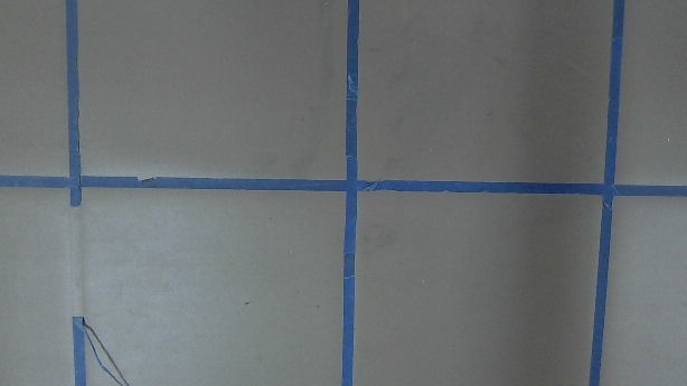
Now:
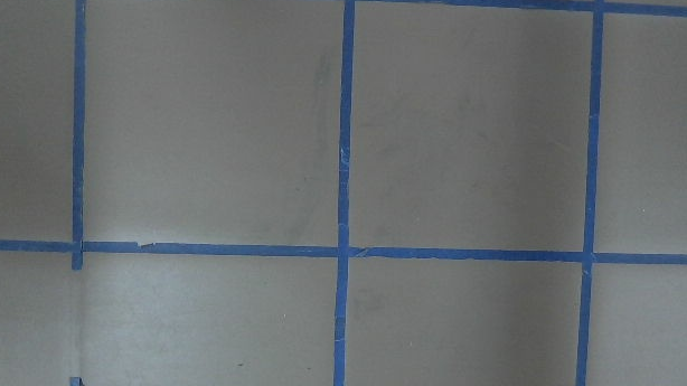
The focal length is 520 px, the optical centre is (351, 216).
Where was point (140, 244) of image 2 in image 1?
[140, 179]
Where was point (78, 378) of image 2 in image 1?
[81, 318]
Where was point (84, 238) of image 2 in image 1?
[82, 173]
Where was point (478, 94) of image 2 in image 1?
[494, 16]
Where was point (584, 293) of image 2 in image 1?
[604, 228]
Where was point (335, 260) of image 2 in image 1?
[343, 194]
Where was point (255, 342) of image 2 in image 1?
[262, 280]
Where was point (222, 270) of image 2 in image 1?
[226, 205]
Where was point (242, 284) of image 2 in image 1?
[247, 220]
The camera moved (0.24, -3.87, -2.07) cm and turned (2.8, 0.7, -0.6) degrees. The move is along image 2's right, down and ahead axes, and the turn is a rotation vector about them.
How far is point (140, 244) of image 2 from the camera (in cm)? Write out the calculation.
In image 1: (140, 179)
Lens distortion: small
Without the rotation = (140, 179) rotated by (-2.8, -0.7, 0.6) degrees = (133, 202)
Shift in y = 202 - 244 = -42 px
Pixels from centre = 202 - 216 = -14 px
Depth = (focal length × move down - pixels from centre × move ahead) / shift = (520 × (-3.87) - (-14) × (-2.07)) / (-42) = (-2012.4 - 28.98) / (-42) = -2041.38 / (-42) = 48.6 cm
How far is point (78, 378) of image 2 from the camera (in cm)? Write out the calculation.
In image 1: (81, 318)
Lens distortion: small
Without the rotation = (81, 318) rotated by (-2.8, -0.7, 0.6) degrees = (69, 342)
Shift in y = 342 - 378 = -36 px
Pixels from centre = 342 - 216 = 126 px
Depth = (focal length × move down - pixels from centre × move ahead) / shift = (520 × (-3.87) - 126 × (-2.07)) / (-36) = (-2012.4 - (-260.82)) / (-36) = -1751.58 / (-36) = 48.7 cm
